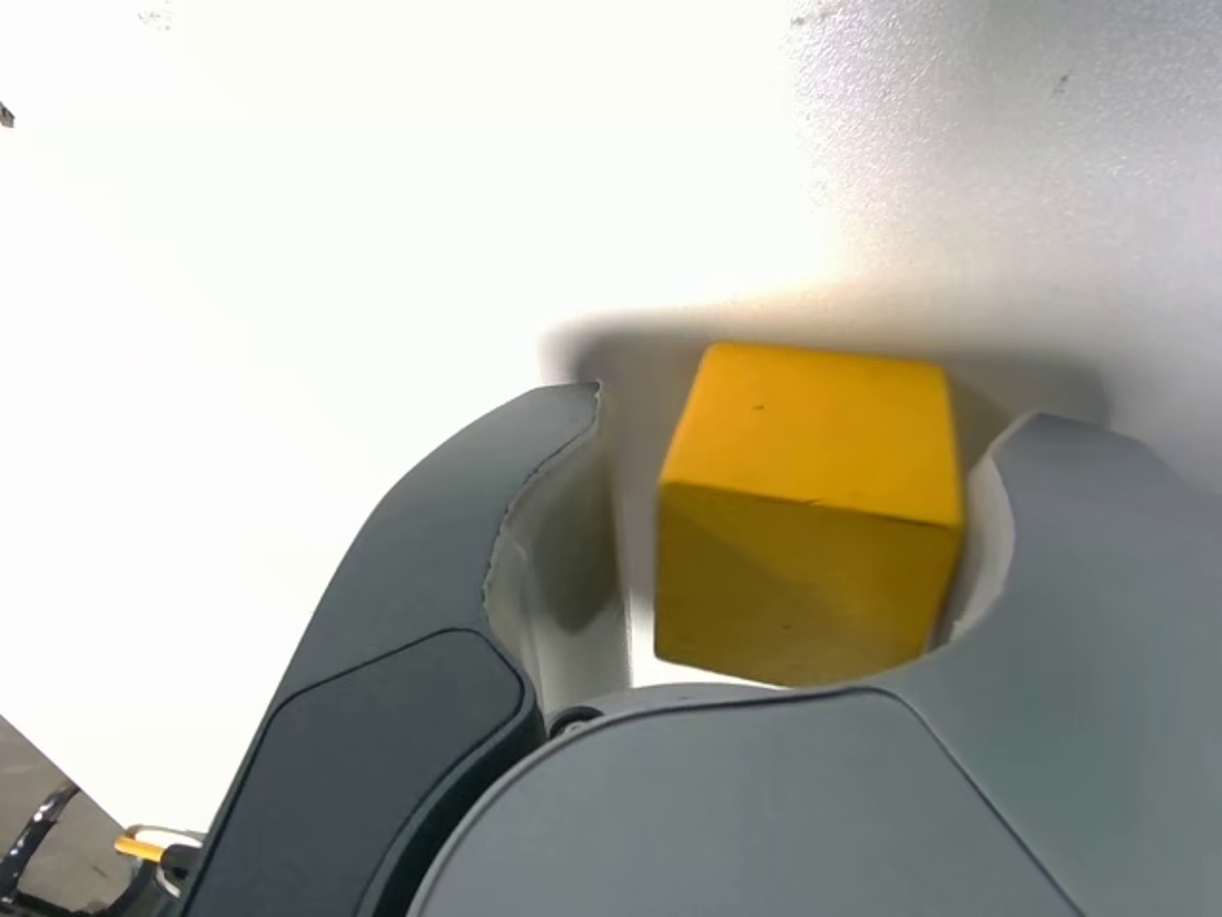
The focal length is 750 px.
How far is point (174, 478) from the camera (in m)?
0.203
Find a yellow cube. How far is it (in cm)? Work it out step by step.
Position in the image: (812, 501)
Edges: (659, 503), (961, 534)
Size in pixels = √((961 − 659)² + (534 − 503)²) = 304 px
Actual size ≈ 3.8 cm
Depth = focal length × actual size ÷ size in pixels = 750 × 3.8 ÷ 304 = 9.4 cm
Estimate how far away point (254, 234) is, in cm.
14.3
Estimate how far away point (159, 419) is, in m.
0.189
